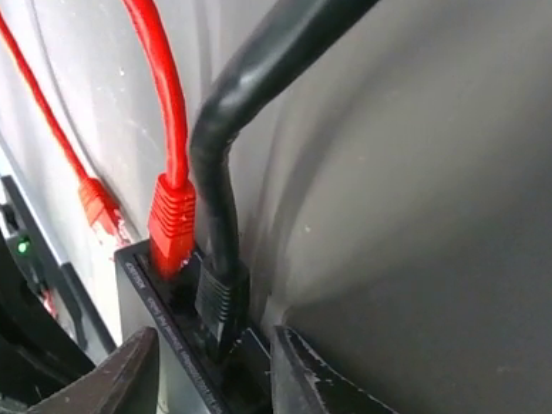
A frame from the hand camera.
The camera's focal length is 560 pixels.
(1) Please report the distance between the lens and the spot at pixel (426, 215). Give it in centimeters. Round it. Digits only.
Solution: 9
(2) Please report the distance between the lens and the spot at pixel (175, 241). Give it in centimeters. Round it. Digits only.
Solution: 16
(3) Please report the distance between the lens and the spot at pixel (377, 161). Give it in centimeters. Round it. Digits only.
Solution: 10
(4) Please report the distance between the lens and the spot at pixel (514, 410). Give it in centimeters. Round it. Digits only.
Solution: 9
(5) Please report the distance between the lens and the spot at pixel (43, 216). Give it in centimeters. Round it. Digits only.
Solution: 47
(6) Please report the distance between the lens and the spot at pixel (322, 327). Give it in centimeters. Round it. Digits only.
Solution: 13
